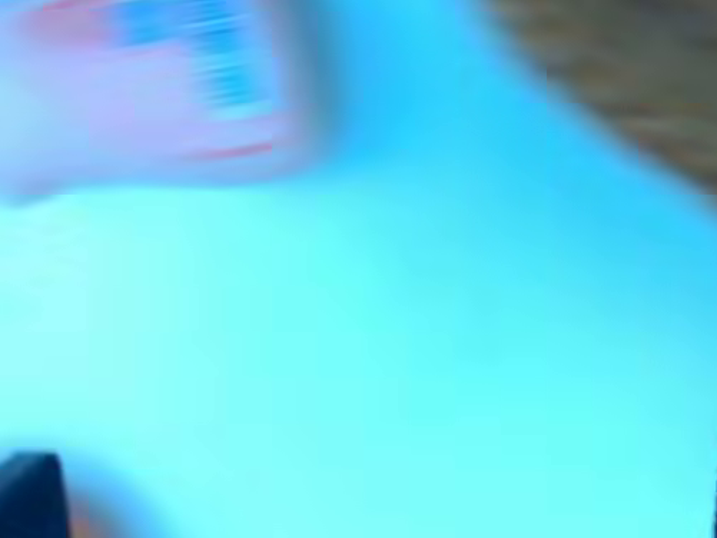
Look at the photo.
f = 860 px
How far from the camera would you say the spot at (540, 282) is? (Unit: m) ~0.230 m.
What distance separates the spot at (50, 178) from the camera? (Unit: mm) ~206 mm.
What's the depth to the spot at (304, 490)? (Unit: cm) ~24.5 cm.
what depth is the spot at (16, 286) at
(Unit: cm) ~23.3 cm.
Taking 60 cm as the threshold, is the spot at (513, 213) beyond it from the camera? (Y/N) N.
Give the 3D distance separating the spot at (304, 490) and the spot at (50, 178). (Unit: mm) ~109 mm.
